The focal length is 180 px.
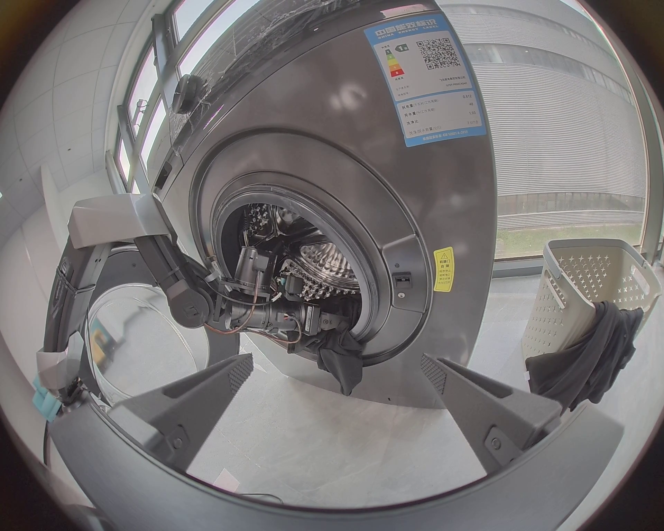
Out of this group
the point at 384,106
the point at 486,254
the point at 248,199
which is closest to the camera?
the point at 384,106

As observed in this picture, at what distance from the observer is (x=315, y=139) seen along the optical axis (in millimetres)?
146

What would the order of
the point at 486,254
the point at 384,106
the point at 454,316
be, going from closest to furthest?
the point at 384,106
the point at 486,254
the point at 454,316

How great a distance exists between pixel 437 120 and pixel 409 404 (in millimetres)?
593

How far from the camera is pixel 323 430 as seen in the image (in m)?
0.43

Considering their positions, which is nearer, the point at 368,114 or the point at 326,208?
the point at 368,114

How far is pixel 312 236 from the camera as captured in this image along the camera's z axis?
601mm

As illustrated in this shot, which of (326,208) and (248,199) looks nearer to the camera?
(326,208)

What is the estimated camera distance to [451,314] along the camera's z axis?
193 mm

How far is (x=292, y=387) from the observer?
1.948 ft

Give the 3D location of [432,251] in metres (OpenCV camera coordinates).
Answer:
(0.098, -0.014, 0.163)

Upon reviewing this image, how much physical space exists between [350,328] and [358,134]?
0.28 m

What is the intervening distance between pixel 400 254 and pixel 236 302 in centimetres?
22.2

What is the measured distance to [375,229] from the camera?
0.602ft

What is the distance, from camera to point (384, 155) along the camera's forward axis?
133mm

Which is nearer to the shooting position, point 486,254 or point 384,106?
point 384,106

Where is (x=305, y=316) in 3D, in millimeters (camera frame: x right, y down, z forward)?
(-44, 85, 286)

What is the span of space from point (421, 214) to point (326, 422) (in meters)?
0.62

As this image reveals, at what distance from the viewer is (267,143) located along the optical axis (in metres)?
0.17

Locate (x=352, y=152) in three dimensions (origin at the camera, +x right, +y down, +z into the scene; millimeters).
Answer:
(17, -100, 142)

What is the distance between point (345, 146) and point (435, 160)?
7.7cm

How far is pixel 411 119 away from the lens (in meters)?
0.11

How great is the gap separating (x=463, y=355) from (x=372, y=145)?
31.0 centimetres
